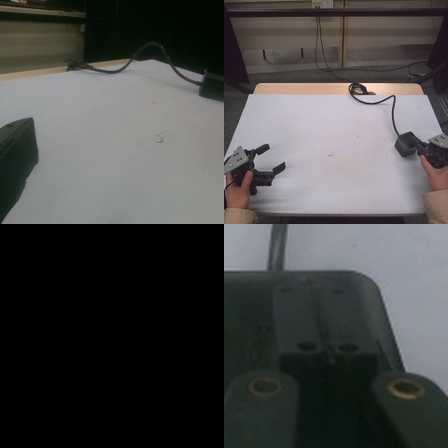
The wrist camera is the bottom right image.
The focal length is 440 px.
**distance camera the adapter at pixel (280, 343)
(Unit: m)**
The depth is 0.085 m.

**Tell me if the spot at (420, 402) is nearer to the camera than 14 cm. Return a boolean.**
true

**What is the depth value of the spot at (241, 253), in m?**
0.231 m.

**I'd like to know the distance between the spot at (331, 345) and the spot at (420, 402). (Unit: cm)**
Close to 2.0 cm.

